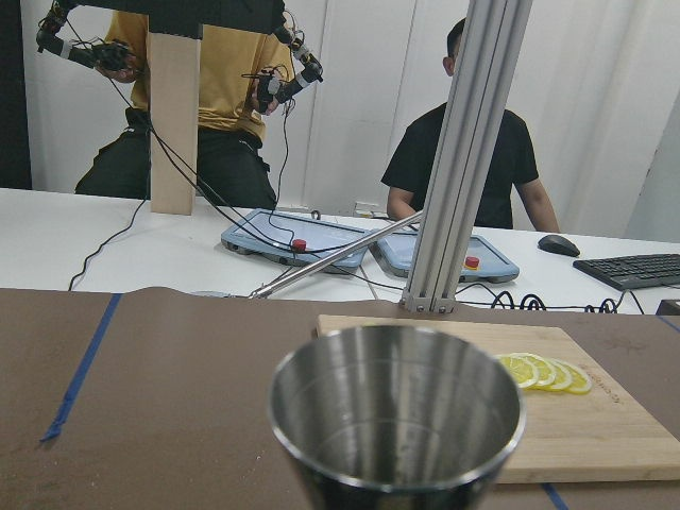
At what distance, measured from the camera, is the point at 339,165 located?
2.55 metres

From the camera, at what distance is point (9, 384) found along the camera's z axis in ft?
1.42

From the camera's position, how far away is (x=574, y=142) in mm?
2531

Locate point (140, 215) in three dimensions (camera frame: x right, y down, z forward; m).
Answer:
(-0.462, -0.099, 1.143)

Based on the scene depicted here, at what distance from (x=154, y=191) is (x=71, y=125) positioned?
1.37 metres

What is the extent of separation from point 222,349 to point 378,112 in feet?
7.03

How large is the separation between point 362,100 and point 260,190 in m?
1.24

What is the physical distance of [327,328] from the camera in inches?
22.20

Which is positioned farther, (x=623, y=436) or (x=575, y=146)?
(x=575, y=146)

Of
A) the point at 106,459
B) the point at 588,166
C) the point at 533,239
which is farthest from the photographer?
the point at 588,166

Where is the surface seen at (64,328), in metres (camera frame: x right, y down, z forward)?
(-0.292, 0.075, 0.521)

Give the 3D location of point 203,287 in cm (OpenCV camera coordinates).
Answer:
(-24.0, 5.2, 86.4)

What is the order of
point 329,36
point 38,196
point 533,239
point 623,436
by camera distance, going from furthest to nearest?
point 329,36
point 533,239
point 38,196
point 623,436

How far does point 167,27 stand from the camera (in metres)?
1.02

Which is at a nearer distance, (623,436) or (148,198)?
(623,436)

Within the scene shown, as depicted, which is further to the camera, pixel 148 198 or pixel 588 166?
pixel 588 166

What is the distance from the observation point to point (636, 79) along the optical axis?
88.95 inches

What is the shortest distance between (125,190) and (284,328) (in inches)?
35.55

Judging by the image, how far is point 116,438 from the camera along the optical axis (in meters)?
0.40

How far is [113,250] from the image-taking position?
0.95 m

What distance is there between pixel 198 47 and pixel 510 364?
92.4 centimetres

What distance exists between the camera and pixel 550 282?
113.1 centimetres

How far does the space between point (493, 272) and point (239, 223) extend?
564 mm
